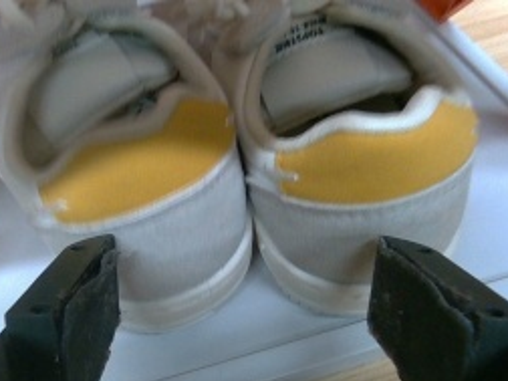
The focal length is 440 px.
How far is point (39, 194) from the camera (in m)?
0.084
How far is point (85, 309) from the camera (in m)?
0.075
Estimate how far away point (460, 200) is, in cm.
9.0
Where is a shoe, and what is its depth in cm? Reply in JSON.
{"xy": [97, 115], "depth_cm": 9.7}
